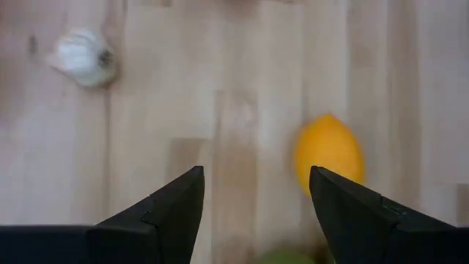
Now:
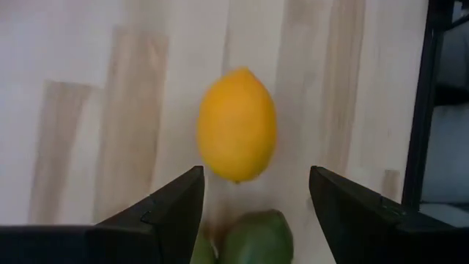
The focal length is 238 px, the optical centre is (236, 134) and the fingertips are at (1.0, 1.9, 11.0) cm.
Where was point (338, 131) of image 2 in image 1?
[407, 153]
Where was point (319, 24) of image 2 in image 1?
[377, 65]
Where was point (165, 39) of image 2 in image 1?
[255, 95]
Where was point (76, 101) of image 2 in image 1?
[192, 152]
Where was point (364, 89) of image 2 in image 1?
[426, 115]
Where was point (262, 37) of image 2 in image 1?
[332, 83]
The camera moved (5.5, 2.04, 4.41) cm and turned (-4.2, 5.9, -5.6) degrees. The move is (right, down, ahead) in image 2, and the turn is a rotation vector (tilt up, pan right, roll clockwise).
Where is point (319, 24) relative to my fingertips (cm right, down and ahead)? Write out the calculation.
In image 1: (377, 65)
Lens distortion: small
With the camera's turn undone = (377, 65) rotated by (4.2, -5.9, 5.6) degrees = (355, 63)
Parallax in y = 63 - 24 = 39 px
Pixels from centre = 63 - 134 = -71 px
Depth = (focal length · move down - pixels from centre · move ahead) / parallax = (238 · 2.04 - (-71) · 4.41) / 39 = (485.52 - (-313.11)) / 39 = 798.63 / 39 = 20.5 cm
Right of the camera = (x - centre x) · depth / focal length = (319 - 236) · 20.5 / 238 = 7.1 cm
Down from the camera = (y - centre y) · depth / focal length = (24 - 134) · 20.5 / 238 = -9.5 cm
Offset = (right, down, depth) - fingertips = (7.1, -9.5, 20.5) - (1.0, 1.9, 11.0) = (6.1, -11.4, 9.5) cm
Would the fingertips close on that exact spot? no
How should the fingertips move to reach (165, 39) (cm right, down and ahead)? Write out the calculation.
In image 1: (255, 95)
Lens distortion: small
With the camera's turn undone = (255, 95) rotated by (4.2, -5.9, 5.6) degrees = (235, 78)
Parallax in x = 235 - 165 = 70 px
Pixels from centre = 235 - 236 = -1 px
Depth = (focal length · move right - pixels from centre · move ahead) / parallax = (238 · 5.5 - (-1) · 4.41) / 70 = (1309 - (-4.41)) / 70 = 1313.41 / 70 = 18.8 cm
Right of the camera = (x - centre x) · depth / focal length = (165 - 236) · 18.8 / 238 = -5.6 cm
Down from the camera = (y - centre y) · depth / focal length = (39 - 134) · 18.8 / 238 = -7.5 cm
Offset = (right, down, depth) - fingertips = (-5.6, -7.5, 18.8) - (1.0, 1.9, 11.0) = (-6.6, -9.4, 7.8) cm
Would the fingertips close on that exact spot? no
